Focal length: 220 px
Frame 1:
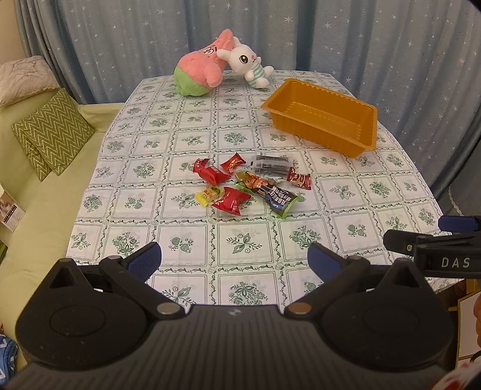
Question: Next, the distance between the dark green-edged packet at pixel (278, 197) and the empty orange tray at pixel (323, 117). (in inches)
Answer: 13.1

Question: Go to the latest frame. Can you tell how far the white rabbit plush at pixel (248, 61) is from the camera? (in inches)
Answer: 23.6

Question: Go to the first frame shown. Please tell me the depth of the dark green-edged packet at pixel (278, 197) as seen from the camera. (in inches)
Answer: 14.7

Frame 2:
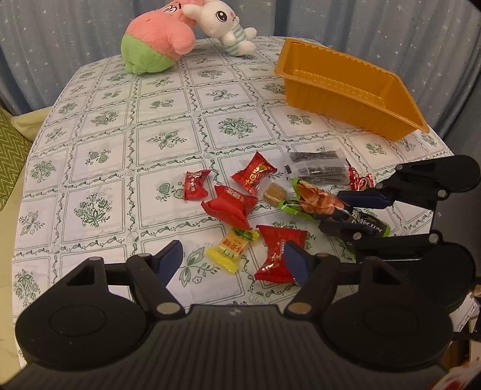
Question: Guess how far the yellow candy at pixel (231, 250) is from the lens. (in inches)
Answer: 7.6

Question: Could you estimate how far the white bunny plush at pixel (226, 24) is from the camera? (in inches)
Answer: 15.0

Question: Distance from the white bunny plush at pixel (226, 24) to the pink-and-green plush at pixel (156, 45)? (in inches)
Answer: 6.2

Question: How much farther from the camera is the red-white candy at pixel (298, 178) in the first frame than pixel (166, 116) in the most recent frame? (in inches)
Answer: 3.7

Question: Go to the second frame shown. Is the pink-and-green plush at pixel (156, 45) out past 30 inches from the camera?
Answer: Nope

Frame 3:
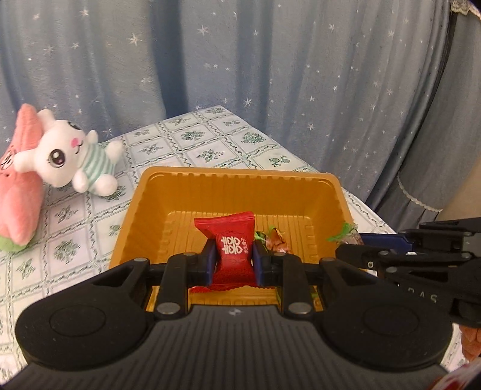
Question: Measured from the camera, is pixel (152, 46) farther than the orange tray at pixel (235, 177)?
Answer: Yep

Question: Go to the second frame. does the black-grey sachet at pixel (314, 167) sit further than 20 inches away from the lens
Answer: Nope

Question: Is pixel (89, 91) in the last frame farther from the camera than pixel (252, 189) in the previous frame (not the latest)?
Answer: Yep

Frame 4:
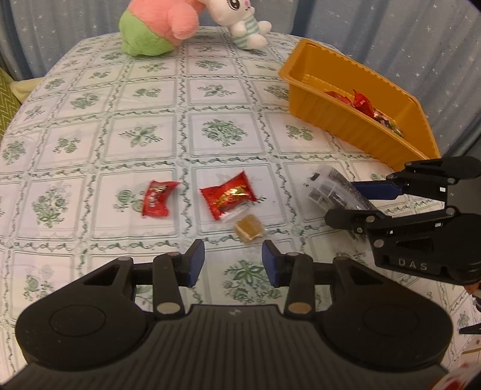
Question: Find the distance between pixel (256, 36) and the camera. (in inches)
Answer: 14.6

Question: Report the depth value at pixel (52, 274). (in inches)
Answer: 5.5

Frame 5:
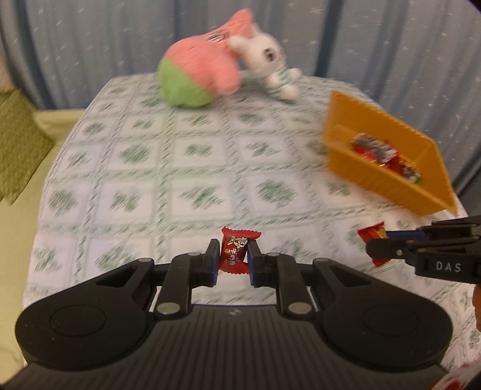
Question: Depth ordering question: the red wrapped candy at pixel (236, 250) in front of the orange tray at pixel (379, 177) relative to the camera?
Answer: Yep

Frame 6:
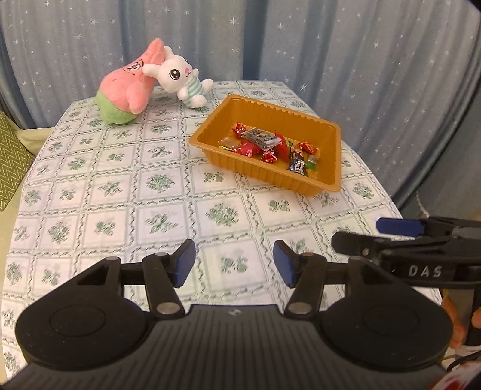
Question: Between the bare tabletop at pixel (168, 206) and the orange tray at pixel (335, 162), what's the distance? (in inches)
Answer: 12.1

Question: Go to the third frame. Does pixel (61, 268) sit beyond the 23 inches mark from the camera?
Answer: Nope

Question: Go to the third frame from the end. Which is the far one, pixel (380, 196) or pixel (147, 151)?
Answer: pixel (147, 151)

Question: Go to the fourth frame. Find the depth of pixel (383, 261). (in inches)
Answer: 4.4

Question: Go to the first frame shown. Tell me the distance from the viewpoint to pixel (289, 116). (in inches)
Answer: 17.9

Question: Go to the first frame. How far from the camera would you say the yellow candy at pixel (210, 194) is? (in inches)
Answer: 15.5

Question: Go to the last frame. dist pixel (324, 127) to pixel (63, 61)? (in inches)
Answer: 41.4

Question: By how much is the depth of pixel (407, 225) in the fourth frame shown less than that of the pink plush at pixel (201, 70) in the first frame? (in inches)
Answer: 18.0

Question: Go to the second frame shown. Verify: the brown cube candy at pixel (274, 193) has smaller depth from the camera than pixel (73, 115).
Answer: Yep

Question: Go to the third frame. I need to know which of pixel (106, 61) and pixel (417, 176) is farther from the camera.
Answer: pixel (417, 176)

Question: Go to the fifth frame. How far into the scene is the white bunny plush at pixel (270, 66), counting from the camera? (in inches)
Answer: 15.6

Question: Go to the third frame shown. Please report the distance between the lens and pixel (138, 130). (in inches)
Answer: 19.9

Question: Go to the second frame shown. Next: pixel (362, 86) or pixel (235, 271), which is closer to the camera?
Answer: pixel (235, 271)

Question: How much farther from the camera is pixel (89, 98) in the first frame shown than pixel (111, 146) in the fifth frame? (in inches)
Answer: 31.9

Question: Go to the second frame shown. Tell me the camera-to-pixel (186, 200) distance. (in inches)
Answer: 9.2

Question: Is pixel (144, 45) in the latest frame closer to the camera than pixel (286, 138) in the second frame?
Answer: Nope

